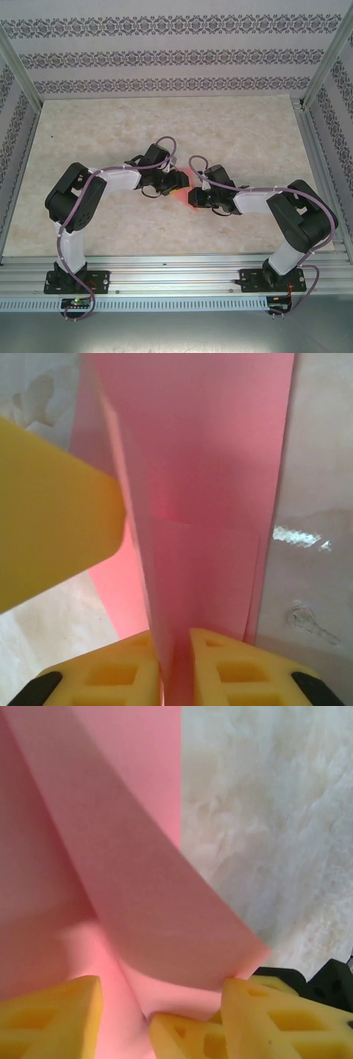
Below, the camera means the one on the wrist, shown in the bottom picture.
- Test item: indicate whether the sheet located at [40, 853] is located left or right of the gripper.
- Left
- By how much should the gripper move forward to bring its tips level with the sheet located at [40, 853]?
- About 8 millimeters
